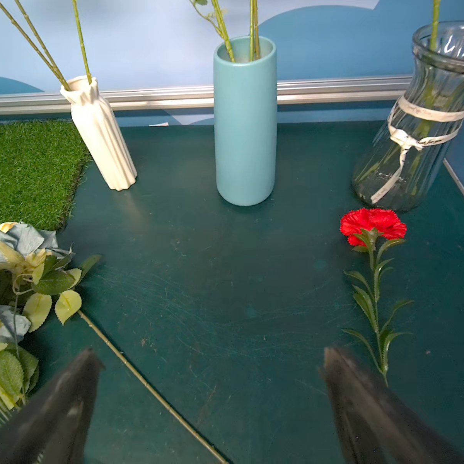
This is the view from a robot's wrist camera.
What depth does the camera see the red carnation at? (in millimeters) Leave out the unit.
345
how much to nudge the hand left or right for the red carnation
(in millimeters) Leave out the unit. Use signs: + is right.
+220
